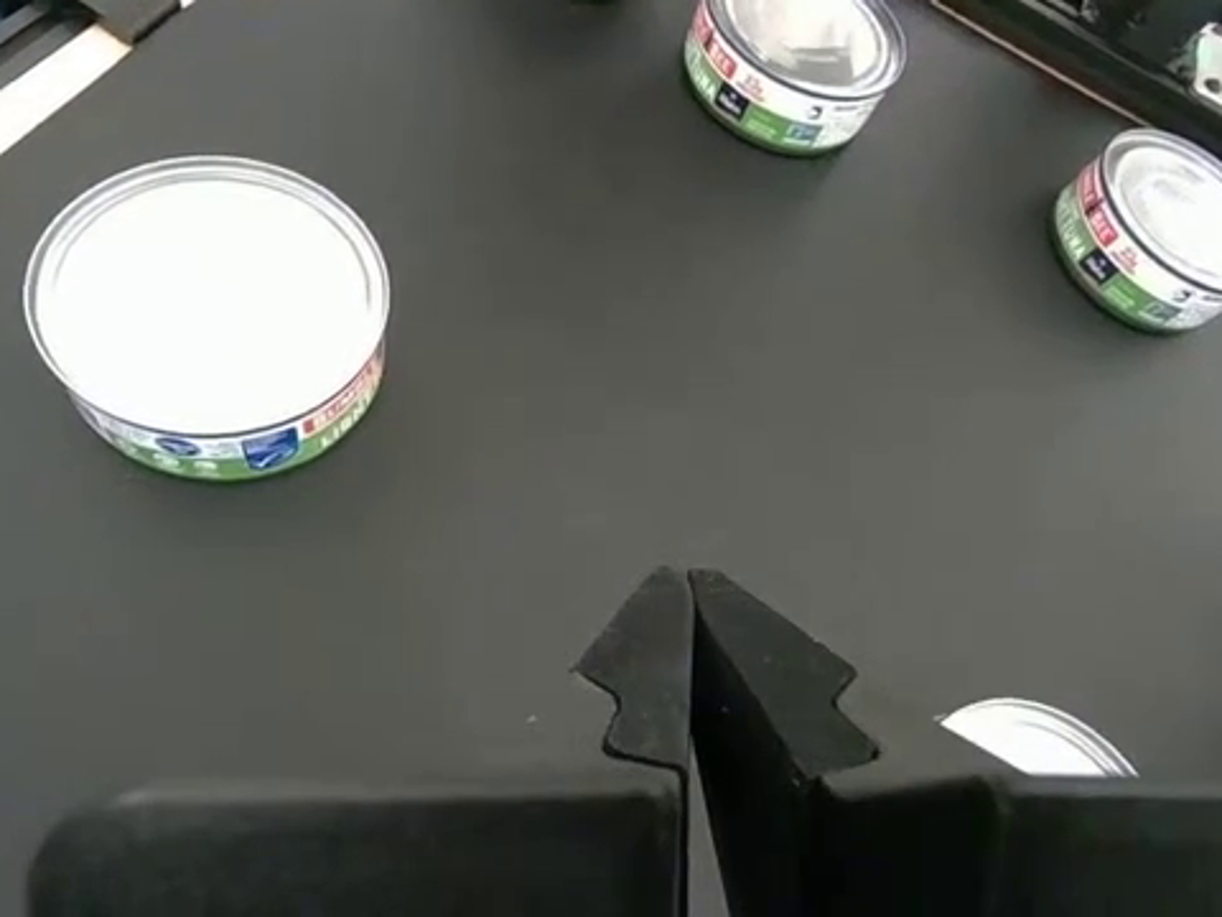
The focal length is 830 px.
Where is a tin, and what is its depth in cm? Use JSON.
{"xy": [207, 284], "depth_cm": 21.1}
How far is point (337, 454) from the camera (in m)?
0.233
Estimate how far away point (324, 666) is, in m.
0.209
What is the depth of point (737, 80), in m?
0.314
